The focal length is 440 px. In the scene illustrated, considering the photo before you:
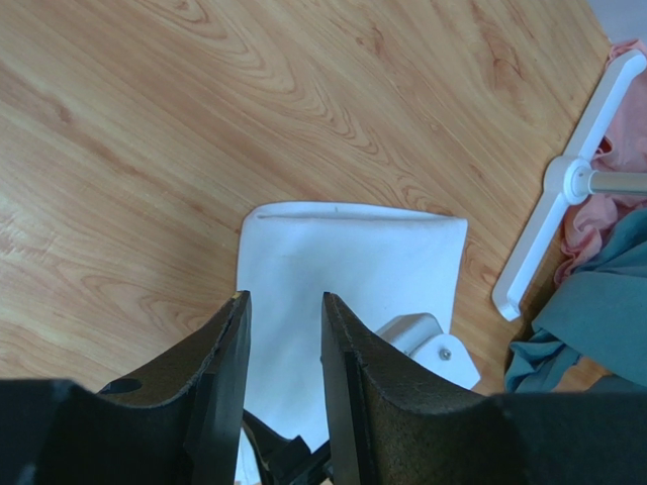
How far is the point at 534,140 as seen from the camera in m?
0.533

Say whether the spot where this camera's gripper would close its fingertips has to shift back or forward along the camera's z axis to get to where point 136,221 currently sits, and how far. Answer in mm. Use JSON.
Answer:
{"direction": "forward", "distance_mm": 161}

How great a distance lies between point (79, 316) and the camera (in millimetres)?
297

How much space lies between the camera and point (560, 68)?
0.538 metres

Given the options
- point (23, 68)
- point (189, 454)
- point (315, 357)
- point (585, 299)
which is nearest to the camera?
point (189, 454)

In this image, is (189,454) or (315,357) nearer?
(189,454)

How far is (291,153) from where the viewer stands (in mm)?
368

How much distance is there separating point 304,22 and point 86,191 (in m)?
0.218

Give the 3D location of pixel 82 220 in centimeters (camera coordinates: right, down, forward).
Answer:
(-16.8, -1.5, 29.0)

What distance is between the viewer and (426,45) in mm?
427

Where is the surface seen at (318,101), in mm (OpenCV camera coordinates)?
(-5, -120, 374)

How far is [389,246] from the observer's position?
43.8 cm

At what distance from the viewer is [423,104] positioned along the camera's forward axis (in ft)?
1.429

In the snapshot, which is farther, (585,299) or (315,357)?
(585,299)

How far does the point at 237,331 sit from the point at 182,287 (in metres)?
0.248

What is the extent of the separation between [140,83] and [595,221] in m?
0.555

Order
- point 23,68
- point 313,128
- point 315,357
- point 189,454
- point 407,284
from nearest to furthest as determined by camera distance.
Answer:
1. point 189,454
2. point 23,68
3. point 313,128
4. point 315,357
5. point 407,284

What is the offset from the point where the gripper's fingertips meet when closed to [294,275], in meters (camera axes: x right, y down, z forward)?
(-0.013, 0.009, 0.239)

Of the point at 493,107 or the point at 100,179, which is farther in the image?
the point at 493,107

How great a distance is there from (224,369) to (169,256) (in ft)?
0.850

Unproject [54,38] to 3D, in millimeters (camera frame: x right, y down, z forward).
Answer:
(-173, -131, 266)

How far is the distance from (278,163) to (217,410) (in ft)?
0.990

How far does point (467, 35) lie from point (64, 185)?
1.318ft

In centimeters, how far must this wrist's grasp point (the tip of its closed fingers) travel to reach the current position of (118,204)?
20.8

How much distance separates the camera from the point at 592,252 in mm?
569

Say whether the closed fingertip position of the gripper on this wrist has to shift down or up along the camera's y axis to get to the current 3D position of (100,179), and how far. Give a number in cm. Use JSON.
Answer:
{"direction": "up", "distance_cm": 6.4}

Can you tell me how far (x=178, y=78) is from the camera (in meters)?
0.310
